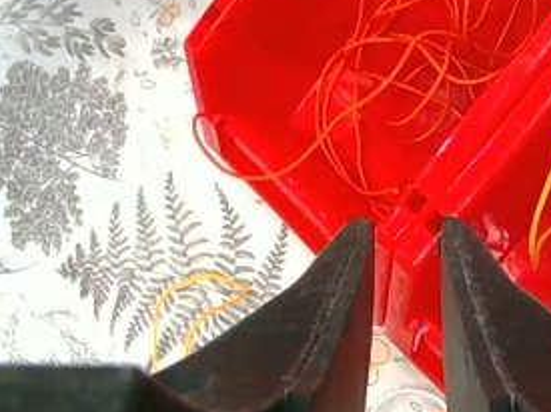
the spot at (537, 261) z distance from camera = 27 centimetres
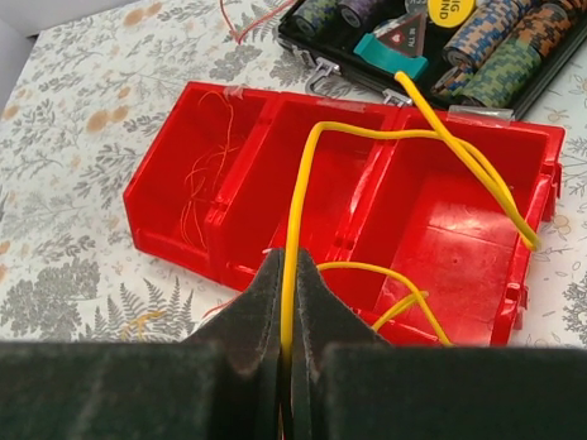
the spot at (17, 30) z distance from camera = 91 centimetres
